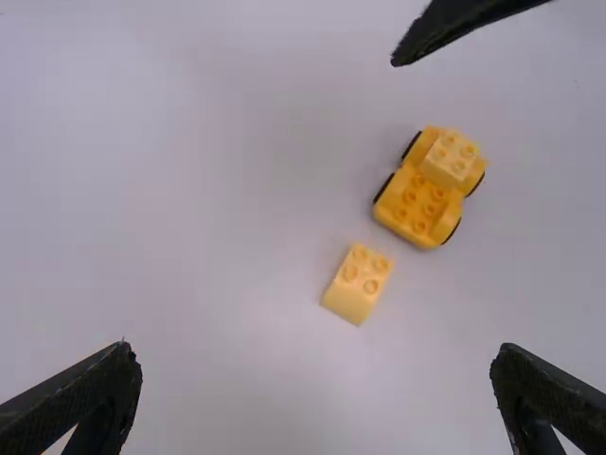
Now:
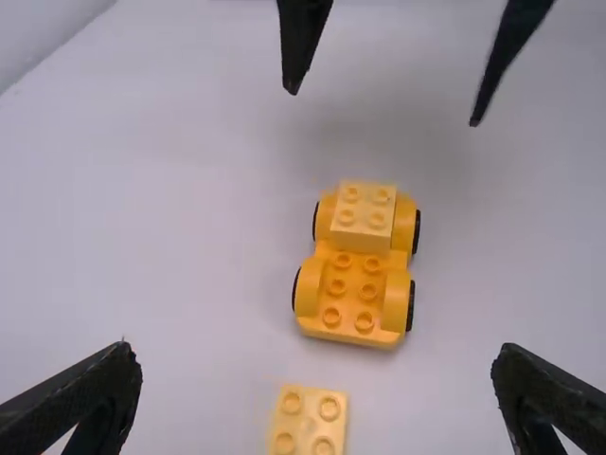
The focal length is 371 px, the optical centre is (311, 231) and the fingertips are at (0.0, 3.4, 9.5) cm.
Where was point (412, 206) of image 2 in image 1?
[482, 167]
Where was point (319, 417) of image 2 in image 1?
[374, 268]
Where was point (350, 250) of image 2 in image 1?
[428, 178]
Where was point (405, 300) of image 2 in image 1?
[452, 226]
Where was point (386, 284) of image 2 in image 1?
[445, 211]
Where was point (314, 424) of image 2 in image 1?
[370, 270]
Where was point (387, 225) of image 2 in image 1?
[463, 172]
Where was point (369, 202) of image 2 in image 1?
[459, 152]
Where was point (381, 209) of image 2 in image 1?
[464, 160]
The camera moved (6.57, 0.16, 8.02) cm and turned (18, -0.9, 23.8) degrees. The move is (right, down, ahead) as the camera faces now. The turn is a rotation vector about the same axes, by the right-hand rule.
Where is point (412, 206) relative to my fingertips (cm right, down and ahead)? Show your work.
Match in image 1: (482, 167)
Lens distortion: small
Without the rotation = (482, 167) rotated by (-18, 0.9, -23.8) degrees = (467, 218)
Parallax in x = 467 − 412 = 55 px
Pixels from centre = 467 − 311 = 156 px
Depth = (focal length × move right − pixels from centre × move ahead) / parallax = (371 × 6.57 − 156 × 8.02) / 55 = (2437.47 − 1251.12) / 55 = 1186.35 / 55 = 21.6 cm
Right of the camera = (x − centre x) × depth / focal length = (412 − 311) × 21.6 / 371 = 5.9 cm
Down from the camera = (y − centre y) × depth / focal length = (206 − 231) × 21.6 / 371 = -1.5 cm
From the fingertips = (right, down, depth) − fingertips = (5.9, -1.5, 21.6) − (0.0, 3.4, 9.5) = (5.9, -4.9, 12.1) cm
Between the fingers? no
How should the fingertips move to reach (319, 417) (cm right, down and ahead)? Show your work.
Match in image 1: (374, 268)
Lens distortion: small
Without the rotation = (374, 268) rotated by (-18, 0.9, -23.8) degrees = (420, 357)
Parallax in x = 420 − 319 = 101 px
Pixels from centre = 420 − 311 = 109 px
Depth = (focal length × move right − pixels from centre × move ahead) / parallax = (371 × 6.57 − 109 × 8.02) / 101 = (2437.47 − 874.18) / 101 = 1563.29 / 101 = 15.5 cm
Right of the camera = (x − centre x) × depth / focal length = (319 − 311) × 15.5 / 371 = 0.3 cm
Down from the camera = (y − centre y) × depth / focal length = (417 − 231) × 15.5 / 371 = 7.8 cm
From the fingertips = (right, down, depth) − fingertips = (0.3, 7.8, 15.5) − (0.0, 3.4, 9.5) = (0.3, 4.4, 6.0) cm
Between the fingers? no
